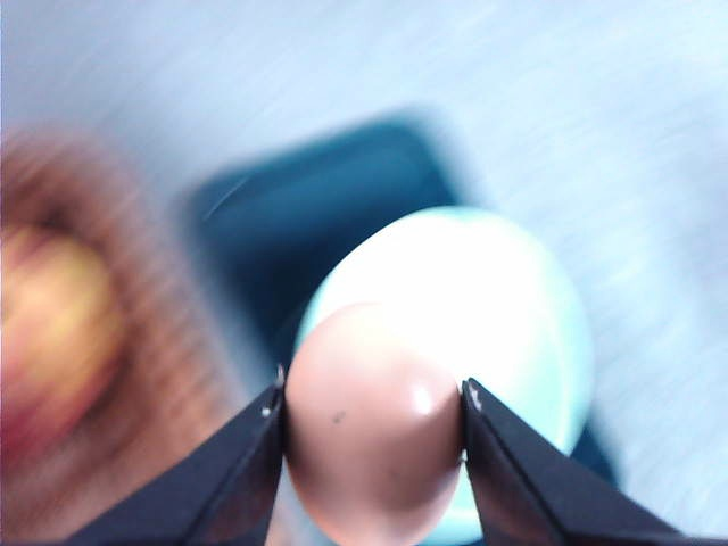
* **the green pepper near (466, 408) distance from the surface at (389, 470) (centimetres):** No green pepper visible.
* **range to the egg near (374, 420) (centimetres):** 10.8
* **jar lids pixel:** Not found.
